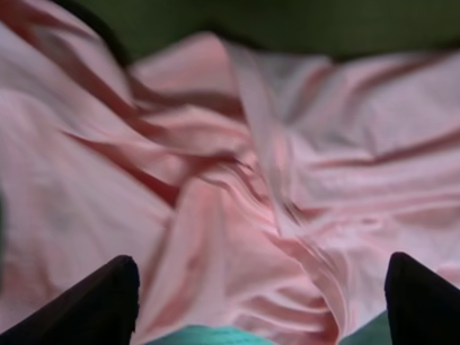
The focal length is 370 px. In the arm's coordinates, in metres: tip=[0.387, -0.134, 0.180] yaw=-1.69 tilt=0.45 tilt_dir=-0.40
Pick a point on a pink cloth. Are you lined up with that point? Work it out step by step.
Pink cloth: at (242, 165)
Spot straight below the gripper: (221, 185)
Offset right in the picture ~ 0.014 m
Offset up in the picture ~ 0.015 m
Picture right, in the arm's axes = (cos(yaw), sin(yaw)) = (cos(-1.69), sin(-1.69)) = (-0.119, -0.993)
Picture up, in the arm's axes = (-sin(yaw), cos(yaw)) = (0.993, -0.119)
Move = offset right * picture right + offset up * picture up = 0.014 * (-0.119, -0.993) + 0.015 * (0.993, -0.119) = (0.013, -0.016) m
New position = tip + move = (0.387, -0.134) + (0.013, -0.016) = (0.400, -0.150) m
Distance to move = sqrt(0.013**2 + (-0.016)**2) = 0.021 m
Lined up (within 0.02 m)? 0.021 >= 0.02, so no
